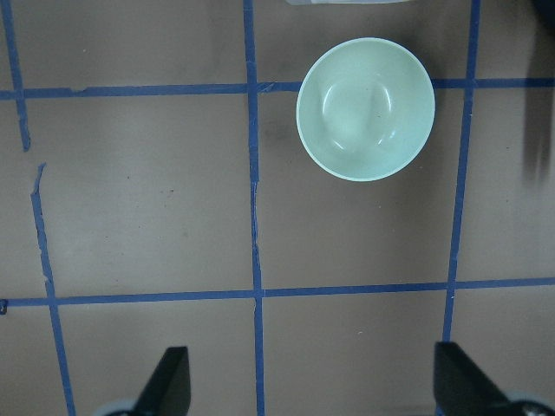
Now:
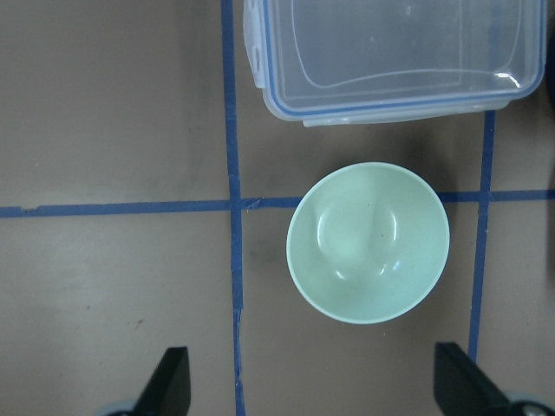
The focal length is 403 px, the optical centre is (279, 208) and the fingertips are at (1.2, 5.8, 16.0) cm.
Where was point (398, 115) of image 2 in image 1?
out of view
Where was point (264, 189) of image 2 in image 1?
[276, 74]
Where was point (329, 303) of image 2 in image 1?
[334, 167]
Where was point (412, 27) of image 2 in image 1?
out of view
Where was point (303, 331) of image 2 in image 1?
[310, 202]
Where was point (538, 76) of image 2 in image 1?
out of view
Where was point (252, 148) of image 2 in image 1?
[267, 37]
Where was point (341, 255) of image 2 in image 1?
[343, 131]
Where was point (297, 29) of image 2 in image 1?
out of view
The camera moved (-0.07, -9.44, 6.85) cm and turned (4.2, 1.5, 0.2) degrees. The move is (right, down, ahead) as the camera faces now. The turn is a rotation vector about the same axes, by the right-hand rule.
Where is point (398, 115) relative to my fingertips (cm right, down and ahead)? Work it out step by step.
In image 1: out of view, so can't triangulate
Depth by eye ≈ 30.0 cm
Right of the camera = (x - centre x) * depth / focal length = (398 - 279) * 30.0 / 403 = 8.9 cm
Down from the camera = (y - centre y) * depth / focal length = (115 - 208) * 30.0 / 403 = -6.9 cm
From the fingertips = (right, down, depth) - fingertips = (8.9, -6.9, 30.0) - (1.2, 5.8, 16.0) = (7.7, -12.7, 14.0) cm
Between the fingers? no
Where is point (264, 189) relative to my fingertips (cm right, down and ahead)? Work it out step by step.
In image 1: (276, 74)
Lens distortion: small
Without the rotation = (276, 74) rotated by (-4.2, -1.5, -0.2) degrees = (265, 106)
Shift in y = 106 - 189 = -83 px
Pixels from centre = 106 - 208 = -102 px
Depth = (focal length * move down - pixels from centre * move ahead) / shift = (403 * (-9.44) - (-102) * 6.85) / (-83) = (-3804.32 - (-698.7)) / (-83) = -3105.62 / (-83) = 37.4 cm
Right of the camera = (x - centre x) * depth / focal length = (264 - 279) * 37.4 / 403 = -1.4 cm
Down from the camera = (y - centre y) * depth / focal length = (189 - 208) * 37.4 / 403 = -1.8 cm
From the fingertips = (right, down, depth) - fingertips = (-1.4, -1.8, 37.4) - (1.2, 5.8, 16.0) = (-2.6, -7.6, 21.4) cm
Between the fingers? no
